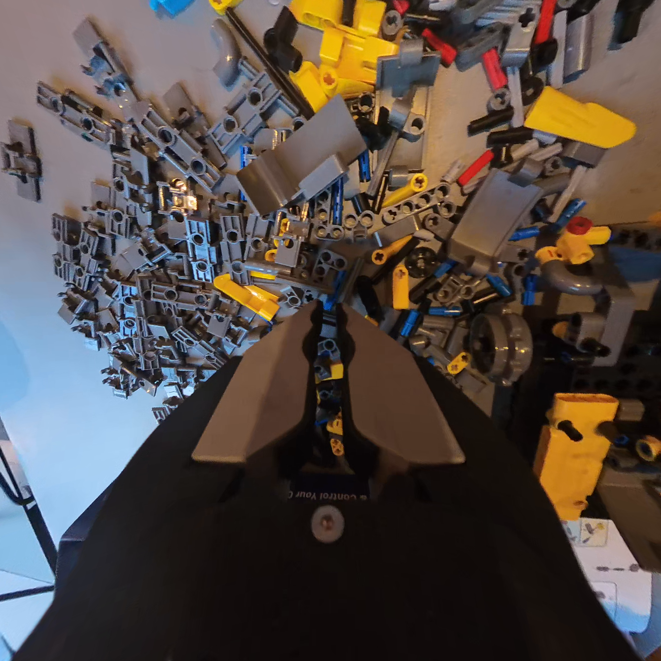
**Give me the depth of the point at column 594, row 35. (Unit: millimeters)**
Roughly 105 millimeters

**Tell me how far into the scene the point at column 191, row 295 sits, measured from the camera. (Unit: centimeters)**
Roughly 16.1 centimeters

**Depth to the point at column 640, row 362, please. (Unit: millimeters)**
Roughly 117 millimeters

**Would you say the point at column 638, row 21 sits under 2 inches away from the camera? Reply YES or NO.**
NO

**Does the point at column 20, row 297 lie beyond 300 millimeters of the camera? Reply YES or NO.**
NO

